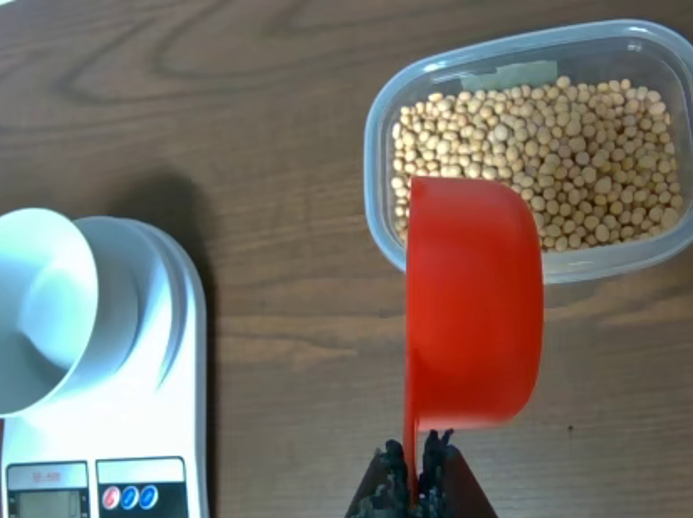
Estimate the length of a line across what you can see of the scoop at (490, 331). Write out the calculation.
Actual size ≈ 2.4 cm
Edges: (408, 330), (541, 333)
Apparent size = sqrt((541 - 408)^2 + (333 - 330)^2) = 133 px
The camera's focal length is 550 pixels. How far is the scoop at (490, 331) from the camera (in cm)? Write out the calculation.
Depth = focal length * actual size / apparent size = 550 * 2.4 / 133 = 9.9 cm
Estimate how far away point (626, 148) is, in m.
0.262
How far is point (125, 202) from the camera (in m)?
0.407
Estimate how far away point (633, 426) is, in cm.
28.4
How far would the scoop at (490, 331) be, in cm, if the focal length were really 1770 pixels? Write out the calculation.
Depth = focal length * actual size / apparent size = 1770 * 2.4 / 133 = 31.9 cm
